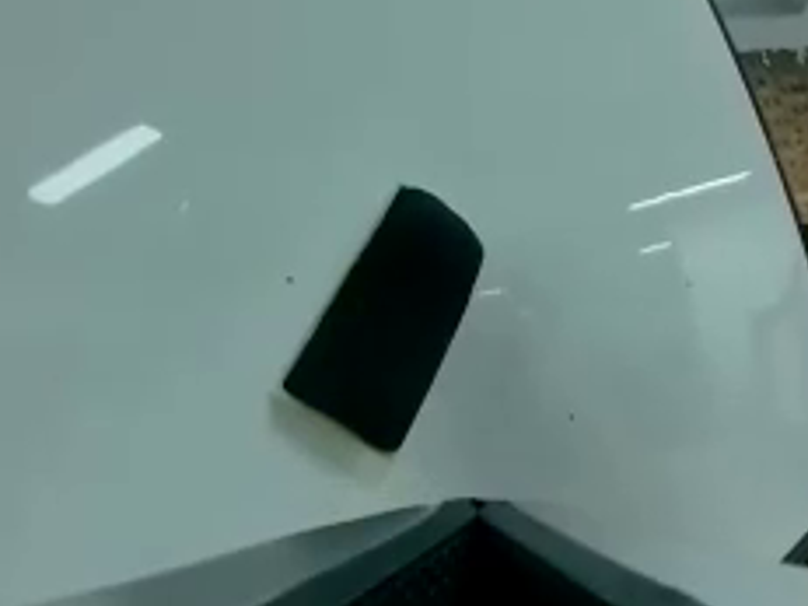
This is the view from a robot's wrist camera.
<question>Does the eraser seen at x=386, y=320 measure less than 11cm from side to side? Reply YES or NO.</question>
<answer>YES.</answer>
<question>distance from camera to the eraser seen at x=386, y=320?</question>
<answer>Approx. 245mm.</answer>
